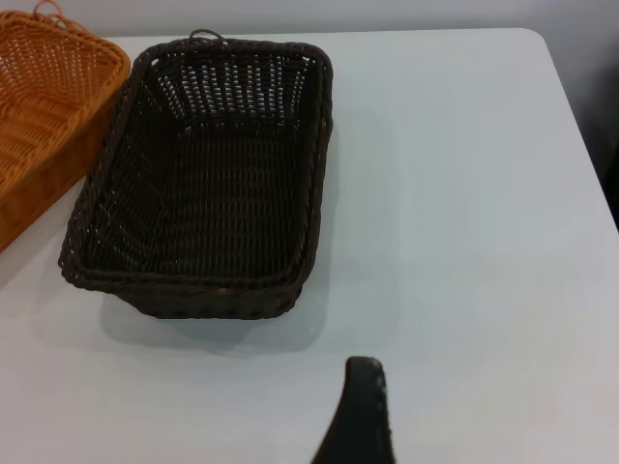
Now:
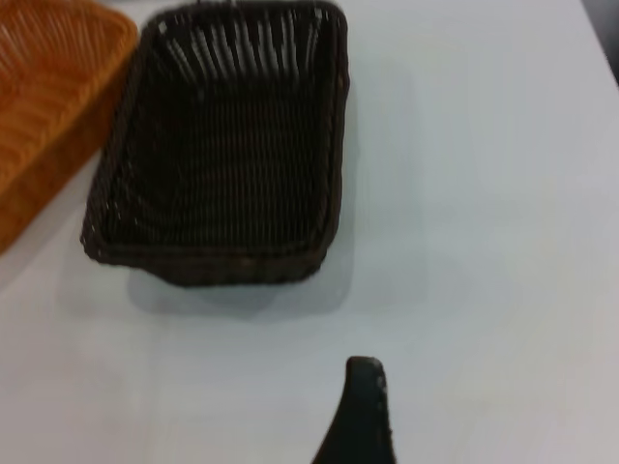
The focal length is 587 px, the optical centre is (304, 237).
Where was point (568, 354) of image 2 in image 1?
[533, 401]
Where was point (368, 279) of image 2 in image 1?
[342, 318]
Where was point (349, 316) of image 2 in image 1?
[321, 353]
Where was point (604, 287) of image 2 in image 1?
[569, 337]
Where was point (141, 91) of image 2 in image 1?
[130, 122]
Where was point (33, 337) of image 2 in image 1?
[1, 360]
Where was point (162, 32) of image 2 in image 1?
[155, 67]
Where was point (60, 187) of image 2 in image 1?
[41, 211]
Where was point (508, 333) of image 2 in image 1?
[476, 378]
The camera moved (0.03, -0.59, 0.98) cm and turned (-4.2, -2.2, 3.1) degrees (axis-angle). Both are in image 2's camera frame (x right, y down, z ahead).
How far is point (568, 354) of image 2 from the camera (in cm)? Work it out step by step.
In image 1: (533, 401)
Lens distortion: small
Without the rotation = (533, 401) rotated by (4.2, 2.2, -3.1) degrees = (563, 345)
Disparity in y = 345 - 354 = -9 px, too small to triangulate
Estimated depth: about 46.7 cm
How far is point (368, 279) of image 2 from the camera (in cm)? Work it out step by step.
In image 1: (342, 318)
Lens distortion: small
Without the rotation = (342, 318) rotated by (4.2, 2.2, -3.1) degrees = (367, 272)
Disparity in y = 272 - 279 = -7 px, too small to triangulate
Estimated depth: about 51.7 cm
